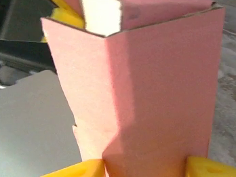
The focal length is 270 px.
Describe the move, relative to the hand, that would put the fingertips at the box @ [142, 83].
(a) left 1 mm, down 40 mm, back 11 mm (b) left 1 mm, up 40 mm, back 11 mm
b
